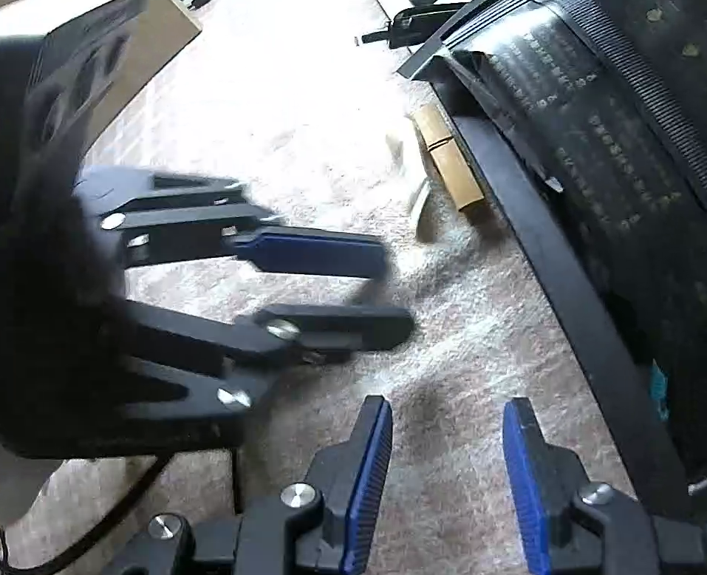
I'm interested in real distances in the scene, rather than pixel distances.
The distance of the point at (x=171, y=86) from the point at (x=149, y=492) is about 32 centimetres.
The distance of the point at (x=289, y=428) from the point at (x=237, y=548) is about 13 centimetres.
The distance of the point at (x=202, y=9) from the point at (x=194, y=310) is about 35 centimetres.
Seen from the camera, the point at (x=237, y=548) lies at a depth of 7 centimetres.
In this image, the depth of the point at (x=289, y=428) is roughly 19 centimetres.
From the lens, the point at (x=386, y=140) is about 20 centimetres away.
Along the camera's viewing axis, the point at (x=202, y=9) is 40 centimetres out.
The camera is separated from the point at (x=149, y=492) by 24 centimetres.
